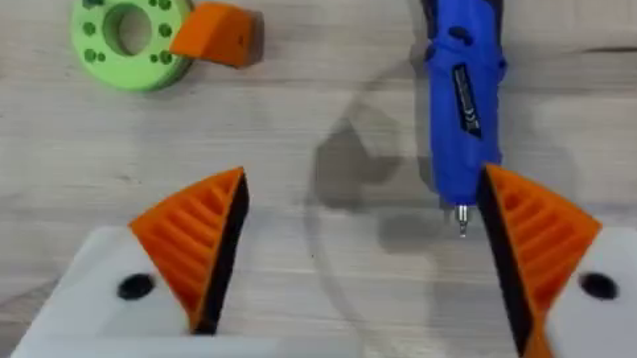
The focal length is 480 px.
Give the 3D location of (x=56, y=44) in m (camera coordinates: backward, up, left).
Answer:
(-0.390, 0.106, 0.204)

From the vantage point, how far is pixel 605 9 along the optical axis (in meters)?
0.32

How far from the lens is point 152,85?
0.36 metres

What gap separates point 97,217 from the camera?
16.11 inches

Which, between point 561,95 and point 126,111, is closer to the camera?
point 561,95

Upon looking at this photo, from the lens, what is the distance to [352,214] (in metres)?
0.38

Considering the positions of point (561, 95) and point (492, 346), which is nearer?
point (561, 95)

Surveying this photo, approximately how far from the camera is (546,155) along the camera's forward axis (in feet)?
1.13

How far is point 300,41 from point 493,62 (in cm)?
14.1

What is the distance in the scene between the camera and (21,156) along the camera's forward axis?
1.347 ft

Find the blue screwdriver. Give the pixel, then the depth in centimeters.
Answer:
(463, 73), 30.4 centimeters

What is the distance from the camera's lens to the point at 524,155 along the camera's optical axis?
347 mm

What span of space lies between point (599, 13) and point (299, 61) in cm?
21.8

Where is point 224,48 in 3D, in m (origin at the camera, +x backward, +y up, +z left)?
(-0.314, 0.085, 0.060)

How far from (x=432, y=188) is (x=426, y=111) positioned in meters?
0.06

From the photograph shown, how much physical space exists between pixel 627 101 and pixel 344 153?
20.9 cm

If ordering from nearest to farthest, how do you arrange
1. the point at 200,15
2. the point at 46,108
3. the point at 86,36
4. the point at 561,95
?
the point at 200,15, the point at 561,95, the point at 86,36, the point at 46,108

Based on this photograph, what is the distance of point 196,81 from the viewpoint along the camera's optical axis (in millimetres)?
377
